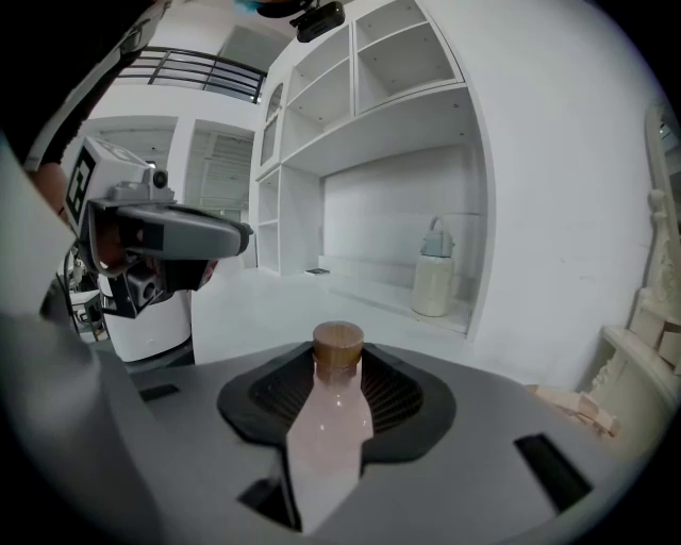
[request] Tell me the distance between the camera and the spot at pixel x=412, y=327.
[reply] 312 millimeters.
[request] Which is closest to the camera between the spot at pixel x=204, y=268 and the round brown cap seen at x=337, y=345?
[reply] The closer one is the round brown cap seen at x=337, y=345.
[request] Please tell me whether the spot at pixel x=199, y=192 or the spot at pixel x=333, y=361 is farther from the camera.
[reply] The spot at pixel x=199, y=192 is the more distant one.
